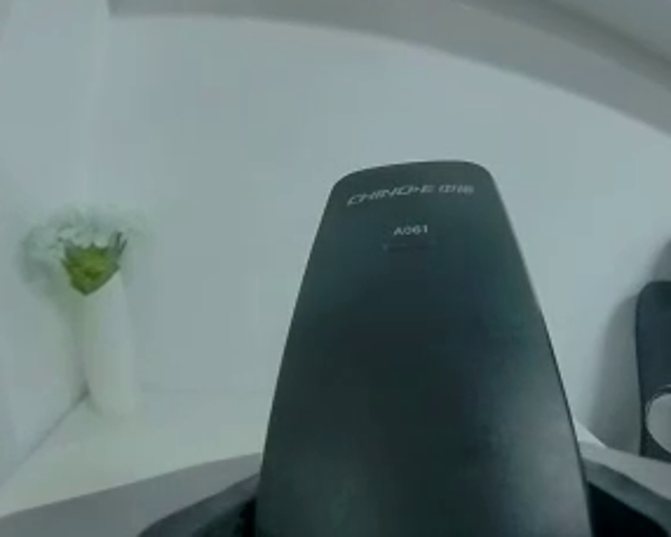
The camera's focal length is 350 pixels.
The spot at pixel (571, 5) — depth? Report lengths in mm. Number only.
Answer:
426
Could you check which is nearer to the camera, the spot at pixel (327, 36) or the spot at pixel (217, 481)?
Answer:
spot at pixel (217, 481)
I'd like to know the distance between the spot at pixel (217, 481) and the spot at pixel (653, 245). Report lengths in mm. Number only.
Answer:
832
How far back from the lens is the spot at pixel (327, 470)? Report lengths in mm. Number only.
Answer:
67
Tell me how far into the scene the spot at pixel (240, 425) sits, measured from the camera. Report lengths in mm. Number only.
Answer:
483
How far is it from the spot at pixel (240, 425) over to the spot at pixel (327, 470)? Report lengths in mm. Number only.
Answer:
472
